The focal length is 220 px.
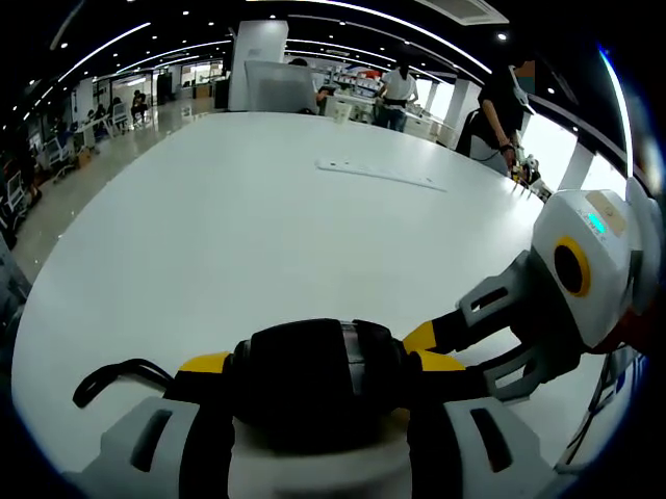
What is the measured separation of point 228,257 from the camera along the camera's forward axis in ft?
0.677

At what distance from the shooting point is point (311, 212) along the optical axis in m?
0.282

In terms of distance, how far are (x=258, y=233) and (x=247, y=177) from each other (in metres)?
0.145

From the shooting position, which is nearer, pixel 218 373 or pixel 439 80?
pixel 218 373

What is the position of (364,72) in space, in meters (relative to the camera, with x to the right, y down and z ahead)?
(0.988, -4.974, 4.485)

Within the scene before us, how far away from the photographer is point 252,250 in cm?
21.9

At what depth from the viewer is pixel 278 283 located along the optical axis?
19.7 cm

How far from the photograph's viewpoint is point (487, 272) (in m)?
0.264

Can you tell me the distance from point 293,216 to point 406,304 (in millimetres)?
167

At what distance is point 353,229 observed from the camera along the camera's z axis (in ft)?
0.895

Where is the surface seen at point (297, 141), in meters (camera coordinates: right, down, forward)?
(-0.079, -0.278, 0.497)

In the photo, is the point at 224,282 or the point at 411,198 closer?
the point at 224,282

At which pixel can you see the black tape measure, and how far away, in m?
(317,383), 0.068 m

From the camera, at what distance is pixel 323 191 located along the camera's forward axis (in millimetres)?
328

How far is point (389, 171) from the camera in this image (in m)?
0.453

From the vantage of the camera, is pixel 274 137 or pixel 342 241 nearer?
pixel 342 241

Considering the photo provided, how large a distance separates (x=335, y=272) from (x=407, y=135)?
96.3cm

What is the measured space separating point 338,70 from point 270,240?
6.584m
